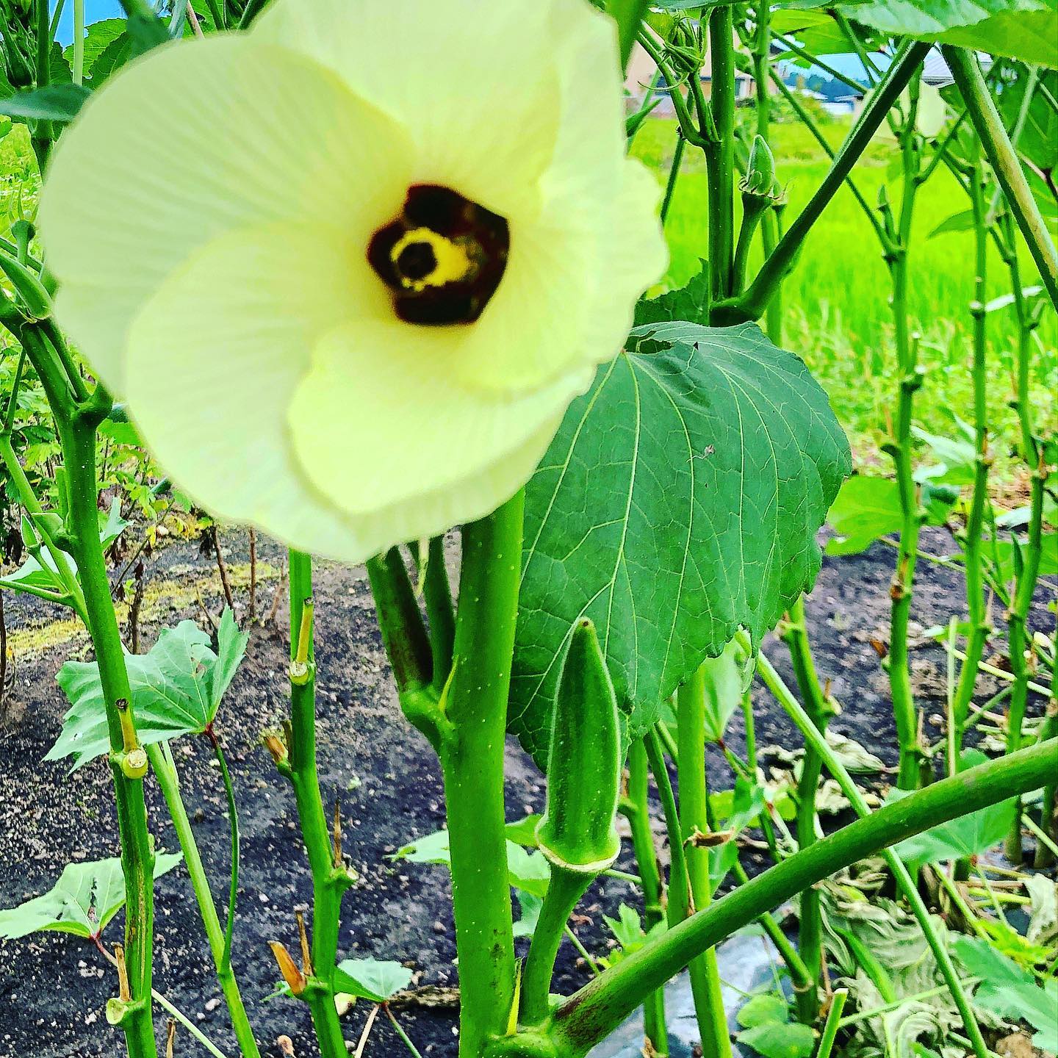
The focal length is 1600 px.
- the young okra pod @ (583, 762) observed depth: 45.2 centimetres
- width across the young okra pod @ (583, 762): 2.0 centimetres
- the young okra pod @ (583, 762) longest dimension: 7.1 centimetres
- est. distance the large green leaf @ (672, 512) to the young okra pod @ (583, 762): 8.5 centimetres
